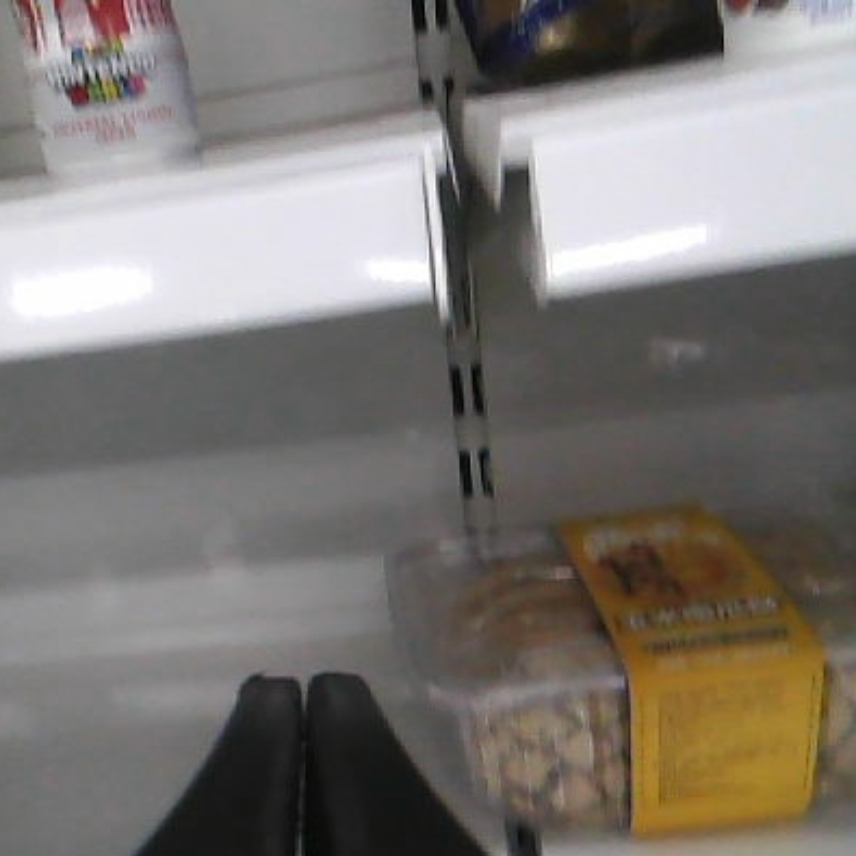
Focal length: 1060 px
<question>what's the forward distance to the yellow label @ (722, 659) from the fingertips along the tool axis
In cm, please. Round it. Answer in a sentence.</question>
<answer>The approach depth from the fingertips to the yellow label @ (722, 659) is about 25 cm.</answer>
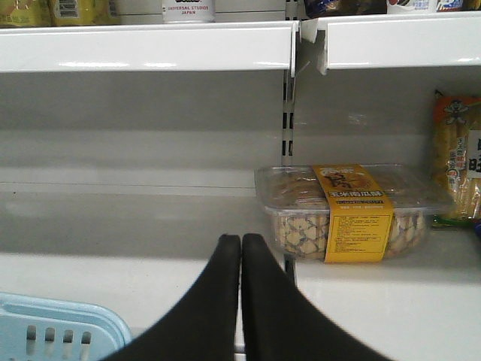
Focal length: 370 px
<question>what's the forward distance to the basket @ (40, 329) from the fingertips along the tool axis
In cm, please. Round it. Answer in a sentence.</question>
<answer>The approach depth from the fingertips to the basket @ (40, 329) is about 17 cm.</answer>
